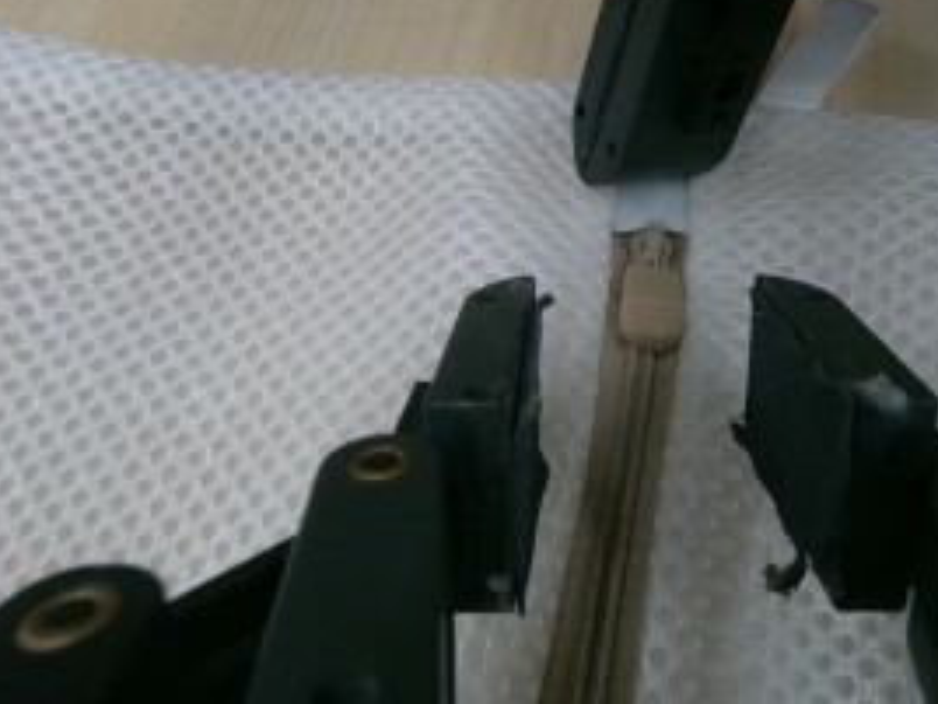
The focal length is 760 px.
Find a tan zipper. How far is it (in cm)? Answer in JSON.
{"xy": [596, 625], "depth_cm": 10.6}
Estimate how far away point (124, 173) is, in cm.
13.7
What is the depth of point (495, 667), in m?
0.099
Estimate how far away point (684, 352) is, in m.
0.122
